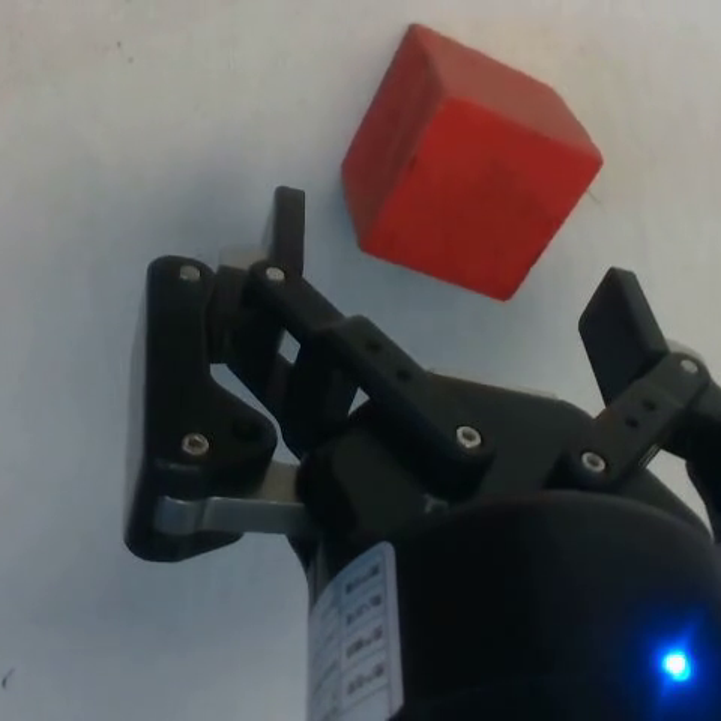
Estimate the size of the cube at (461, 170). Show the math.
Physical size ≈ 6.8 cm
Edge pixels: (362, 121), (564, 221)
Apparent size = √((564 - 362)² + (221 - 121)²) = 225 px
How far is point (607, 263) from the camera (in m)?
0.322
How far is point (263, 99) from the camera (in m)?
0.269
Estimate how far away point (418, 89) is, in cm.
24.1
